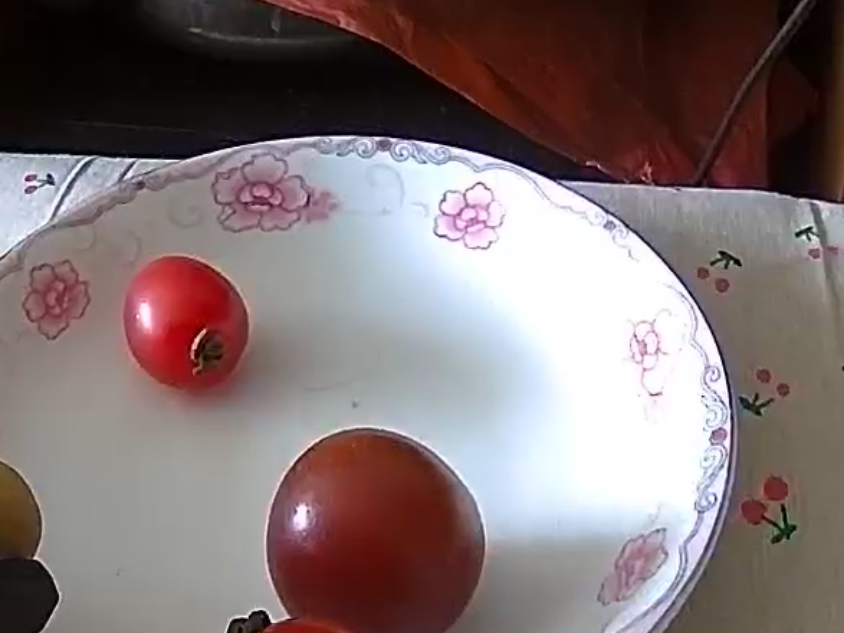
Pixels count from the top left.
If a robot correctly reported which side of the small bright red tomato @ (184, 325) the larger dark red tomato @ (375, 534) is on, what did it report, left or right? Right.
A sideways reach starts at the small bright red tomato @ (184, 325) and ends at the larger dark red tomato @ (375, 534). Which image direction is that, left or right? Right.
If the photo were rotated 90 degrees clockwise, which would be further left: the small bright red tomato @ (184, 325) or the larger dark red tomato @ (375, 534)? The larger dark red tomato.
